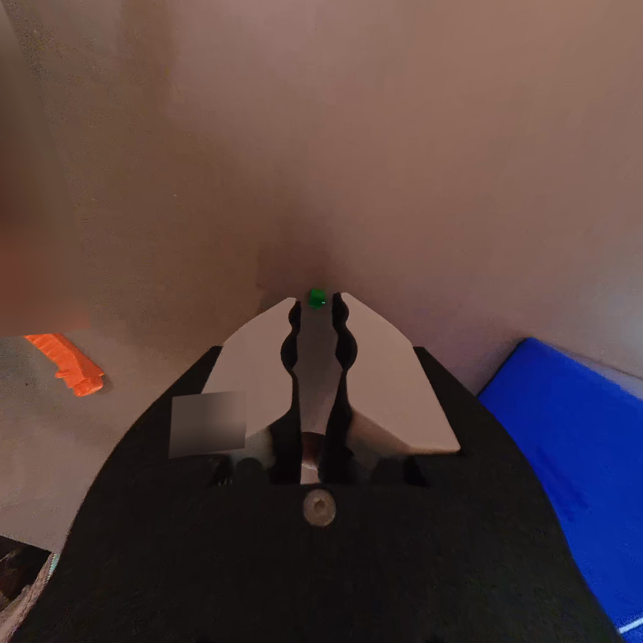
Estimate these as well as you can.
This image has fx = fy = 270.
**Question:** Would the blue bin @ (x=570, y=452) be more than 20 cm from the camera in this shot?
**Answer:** No.

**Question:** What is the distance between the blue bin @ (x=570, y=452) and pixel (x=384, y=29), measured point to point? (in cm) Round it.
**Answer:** Around 18 cm.

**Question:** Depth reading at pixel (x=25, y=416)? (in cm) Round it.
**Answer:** Around 20 cm.

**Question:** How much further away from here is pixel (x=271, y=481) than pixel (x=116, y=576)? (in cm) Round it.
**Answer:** Around 14 cm.

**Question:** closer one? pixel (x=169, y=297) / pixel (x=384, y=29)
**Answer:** Pixel (x=384, y=29).

